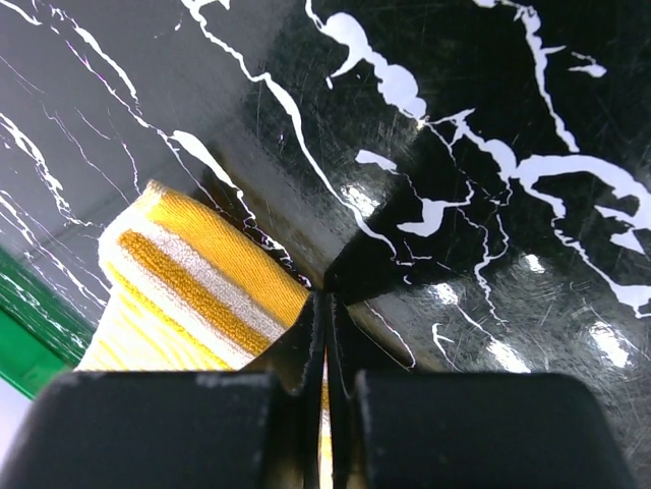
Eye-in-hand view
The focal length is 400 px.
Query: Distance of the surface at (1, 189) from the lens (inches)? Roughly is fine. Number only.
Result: 10
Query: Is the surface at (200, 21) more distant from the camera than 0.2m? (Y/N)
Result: N.
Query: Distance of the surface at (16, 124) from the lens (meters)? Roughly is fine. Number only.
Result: 0.19
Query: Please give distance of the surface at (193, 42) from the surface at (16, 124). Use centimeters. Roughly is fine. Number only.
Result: 14
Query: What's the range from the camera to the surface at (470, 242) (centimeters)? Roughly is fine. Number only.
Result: 10
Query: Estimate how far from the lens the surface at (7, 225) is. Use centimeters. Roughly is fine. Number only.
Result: 30
